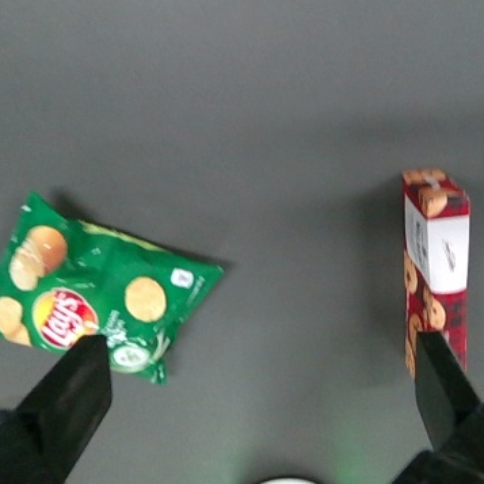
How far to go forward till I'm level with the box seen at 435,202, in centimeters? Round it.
30
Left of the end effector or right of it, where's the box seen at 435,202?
right
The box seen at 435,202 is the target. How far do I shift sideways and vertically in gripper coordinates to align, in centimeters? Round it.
right by 14 / down by 3
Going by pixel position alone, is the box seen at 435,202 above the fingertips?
yes
